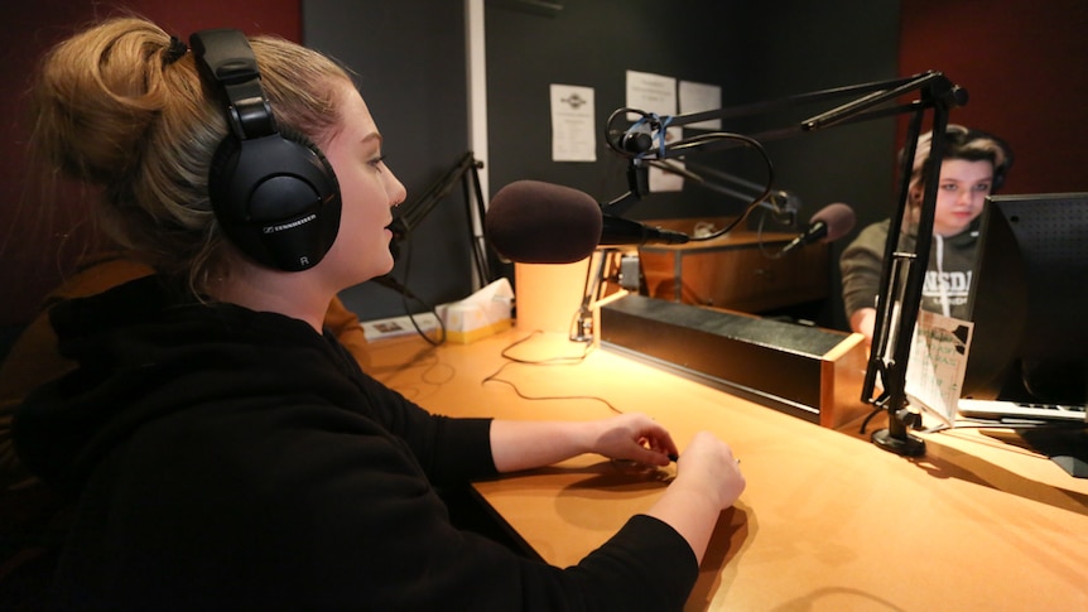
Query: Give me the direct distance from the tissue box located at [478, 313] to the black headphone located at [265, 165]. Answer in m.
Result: 0.875
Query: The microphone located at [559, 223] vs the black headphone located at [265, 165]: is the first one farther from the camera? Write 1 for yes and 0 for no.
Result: 1
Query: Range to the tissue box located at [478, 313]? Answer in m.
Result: 1.414
